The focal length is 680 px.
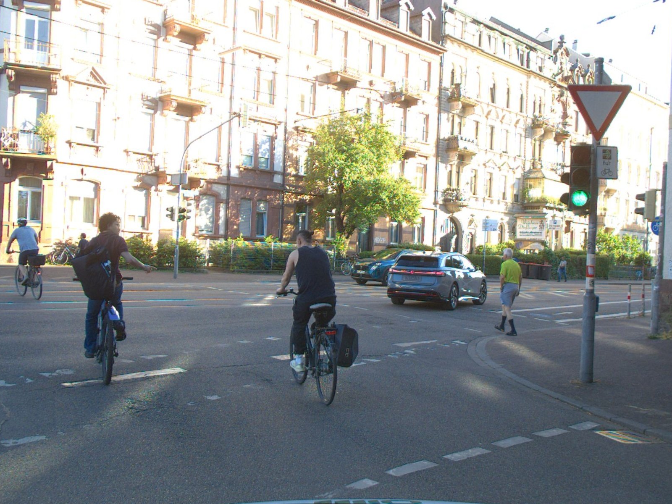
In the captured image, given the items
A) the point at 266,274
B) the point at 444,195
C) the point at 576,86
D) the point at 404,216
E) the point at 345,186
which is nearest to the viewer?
the point at 576,86

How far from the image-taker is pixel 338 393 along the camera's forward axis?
7.32 metres

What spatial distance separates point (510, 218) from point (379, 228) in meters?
16.7

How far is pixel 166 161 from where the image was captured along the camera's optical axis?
34.6 m

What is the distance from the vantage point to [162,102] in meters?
34.4

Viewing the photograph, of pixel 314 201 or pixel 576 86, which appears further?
pixel 314 201

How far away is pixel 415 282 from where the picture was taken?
18.2 meters

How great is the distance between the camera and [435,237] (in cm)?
5058

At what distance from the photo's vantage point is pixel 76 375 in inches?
302

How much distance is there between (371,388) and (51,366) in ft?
12.3

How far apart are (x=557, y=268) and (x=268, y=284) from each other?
3202 centimetres

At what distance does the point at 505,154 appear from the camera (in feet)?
187

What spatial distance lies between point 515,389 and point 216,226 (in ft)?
98.7

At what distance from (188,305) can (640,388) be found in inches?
399

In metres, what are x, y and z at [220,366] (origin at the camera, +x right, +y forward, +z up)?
(-1.46, 8.59, -1.39)

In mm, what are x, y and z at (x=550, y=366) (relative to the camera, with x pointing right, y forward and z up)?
(3254, 10310, -1651)

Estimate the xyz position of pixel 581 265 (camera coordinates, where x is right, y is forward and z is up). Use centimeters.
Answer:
(1929, 5352, -103)

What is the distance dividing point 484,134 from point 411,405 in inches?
1983

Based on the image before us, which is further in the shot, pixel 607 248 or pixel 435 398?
pixel 607 248

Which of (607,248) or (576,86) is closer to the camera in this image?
(576,86)

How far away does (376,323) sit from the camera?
14.9 m

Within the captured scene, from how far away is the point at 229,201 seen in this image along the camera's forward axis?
3738 cm

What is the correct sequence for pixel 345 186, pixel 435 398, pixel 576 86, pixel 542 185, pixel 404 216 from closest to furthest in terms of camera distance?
pixel 435 398, pixel 576 86, pixel 345 186, pixel 404 216, pixel 542 185
